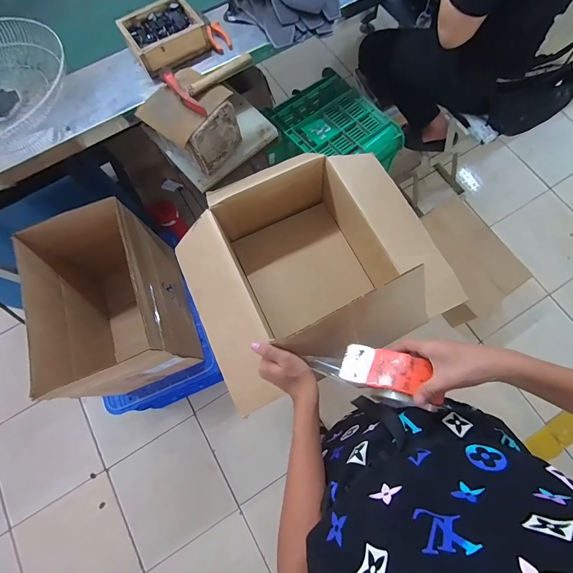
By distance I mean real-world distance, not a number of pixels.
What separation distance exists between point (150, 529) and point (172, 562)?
138mm

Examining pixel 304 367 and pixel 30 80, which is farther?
pixel 30 80

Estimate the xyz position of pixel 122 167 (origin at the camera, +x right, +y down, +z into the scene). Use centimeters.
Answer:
(-72.2, -53.3, 144.6)

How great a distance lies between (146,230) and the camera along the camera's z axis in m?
1.03

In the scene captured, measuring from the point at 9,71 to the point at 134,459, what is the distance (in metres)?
1.34

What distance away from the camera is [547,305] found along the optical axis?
1311mm

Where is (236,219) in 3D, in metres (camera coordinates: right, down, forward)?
(-0.127, -0.176, 0.838)

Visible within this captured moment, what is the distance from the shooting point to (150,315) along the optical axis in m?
0.82

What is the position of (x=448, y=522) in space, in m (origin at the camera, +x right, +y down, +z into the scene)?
(0.134, 0.194, 0.254)

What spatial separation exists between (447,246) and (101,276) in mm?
1299

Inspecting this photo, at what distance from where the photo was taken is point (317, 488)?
1.397ft

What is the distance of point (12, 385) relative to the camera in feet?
4.86

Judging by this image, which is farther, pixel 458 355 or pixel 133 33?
pixel 133 33

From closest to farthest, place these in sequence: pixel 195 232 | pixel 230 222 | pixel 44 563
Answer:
pixel 195 232, pixel 230 222, pixel 44 563

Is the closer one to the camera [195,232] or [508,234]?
[195,232]

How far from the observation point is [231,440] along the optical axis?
1.34 m

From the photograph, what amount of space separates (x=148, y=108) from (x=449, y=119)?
0.98 metres

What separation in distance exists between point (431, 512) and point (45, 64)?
3.965ft

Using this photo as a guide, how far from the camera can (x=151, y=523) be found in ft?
4.10

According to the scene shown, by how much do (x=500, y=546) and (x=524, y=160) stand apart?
1896 mm

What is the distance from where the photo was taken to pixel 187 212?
1.63m

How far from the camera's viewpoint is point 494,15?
0.69 metres

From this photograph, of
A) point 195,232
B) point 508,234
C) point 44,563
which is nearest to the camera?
point 195,232
